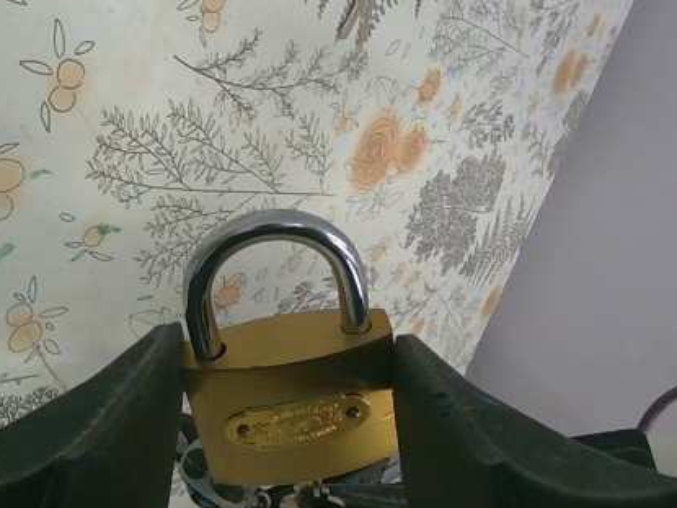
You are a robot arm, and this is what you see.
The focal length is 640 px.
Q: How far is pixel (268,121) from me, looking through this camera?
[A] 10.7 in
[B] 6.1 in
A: A
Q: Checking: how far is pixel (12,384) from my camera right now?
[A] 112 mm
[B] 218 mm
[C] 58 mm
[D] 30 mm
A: B
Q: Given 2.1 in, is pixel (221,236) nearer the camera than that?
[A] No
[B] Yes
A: A
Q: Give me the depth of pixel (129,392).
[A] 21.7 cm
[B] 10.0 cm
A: B
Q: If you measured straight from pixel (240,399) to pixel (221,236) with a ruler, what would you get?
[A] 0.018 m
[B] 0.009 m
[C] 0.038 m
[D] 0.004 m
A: C
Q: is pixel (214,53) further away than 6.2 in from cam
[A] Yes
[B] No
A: A
